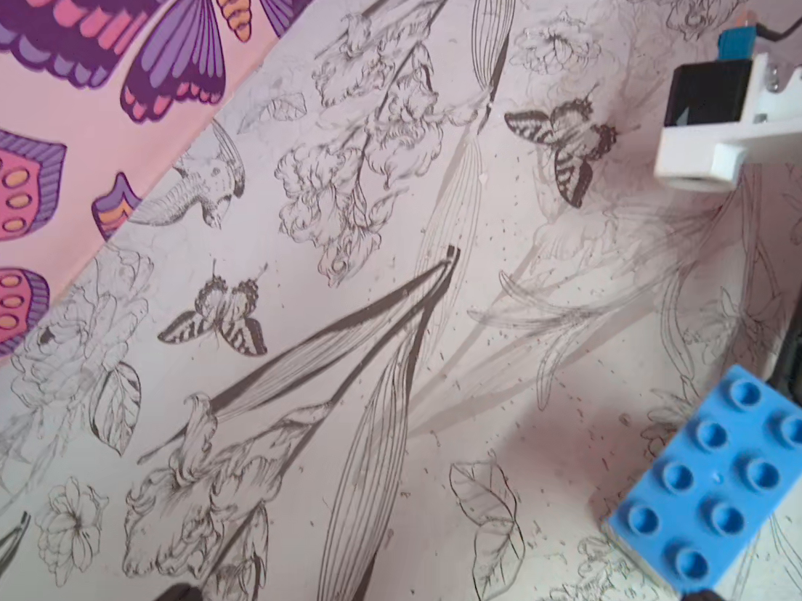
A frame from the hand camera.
- the long blue plastic brick at (687,520) max extent: 6.5 cm
- the long blue plastic brick at (687,520) distance from lens: 14.7 cm
